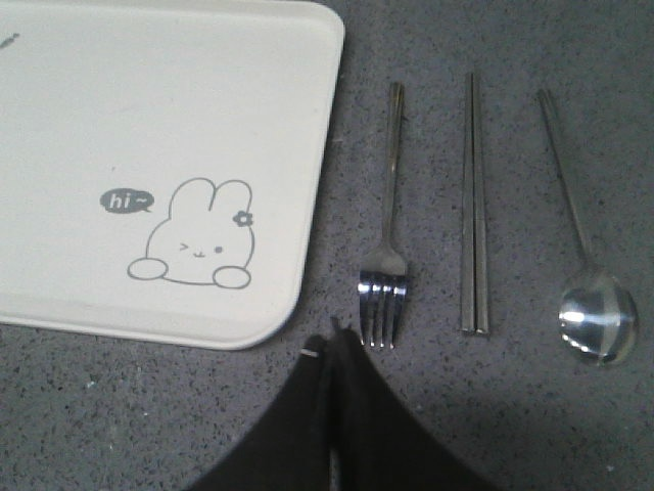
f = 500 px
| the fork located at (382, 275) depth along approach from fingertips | 5.7 inches |
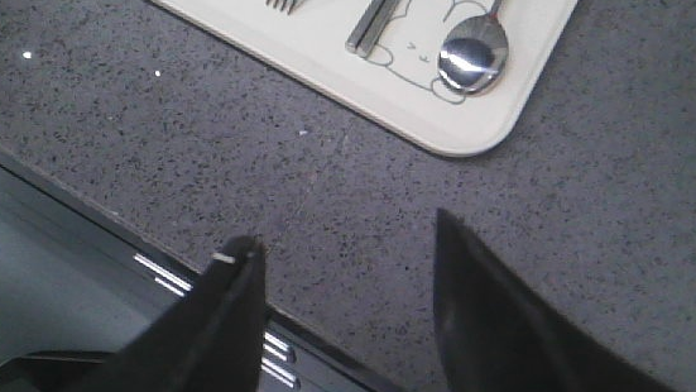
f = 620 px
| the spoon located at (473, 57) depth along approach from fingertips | 9.4 inches |
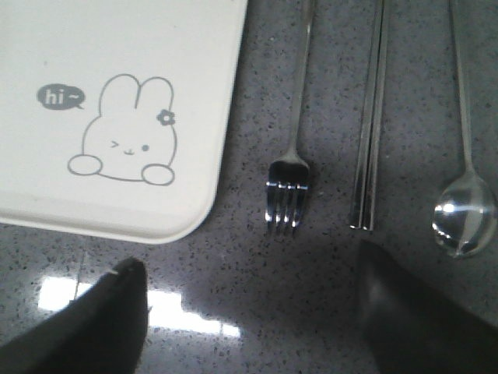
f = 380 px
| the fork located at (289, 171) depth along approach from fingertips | 4.9 inches |
